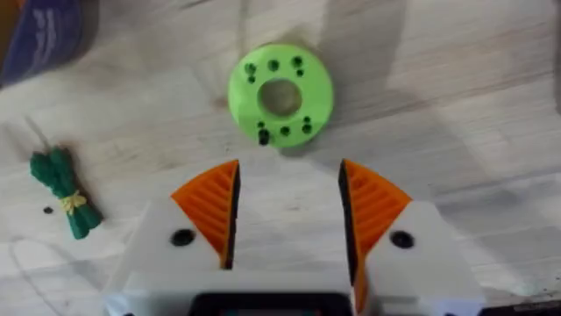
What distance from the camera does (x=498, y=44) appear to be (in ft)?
0.820

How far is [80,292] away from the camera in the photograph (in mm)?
422

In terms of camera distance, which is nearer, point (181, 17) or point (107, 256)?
point (181, 17)

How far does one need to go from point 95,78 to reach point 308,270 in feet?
0.966

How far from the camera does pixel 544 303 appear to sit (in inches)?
13.41

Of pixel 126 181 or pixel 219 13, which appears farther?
pixel 126 181

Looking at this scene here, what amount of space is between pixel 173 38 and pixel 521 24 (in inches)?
10.95

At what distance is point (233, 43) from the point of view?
273 mm

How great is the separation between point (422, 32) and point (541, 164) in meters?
0.162

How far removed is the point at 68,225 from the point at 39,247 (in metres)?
0.062

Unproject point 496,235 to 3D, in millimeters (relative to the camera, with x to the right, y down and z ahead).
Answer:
(210, 82, 317)

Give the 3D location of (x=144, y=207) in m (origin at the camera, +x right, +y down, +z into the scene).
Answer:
(-0.155, 0.060, 0.355)

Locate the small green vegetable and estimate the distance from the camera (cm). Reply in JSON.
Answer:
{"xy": [64, 193], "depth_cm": 33.3}

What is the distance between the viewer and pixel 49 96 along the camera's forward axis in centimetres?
31.2

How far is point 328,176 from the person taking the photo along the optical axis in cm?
31.2

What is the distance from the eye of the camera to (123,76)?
296 mm

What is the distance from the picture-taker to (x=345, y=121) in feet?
0.946

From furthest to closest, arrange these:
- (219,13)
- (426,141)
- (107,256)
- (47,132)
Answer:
(107,256) > (47,132) > (426,141) > (219,13)
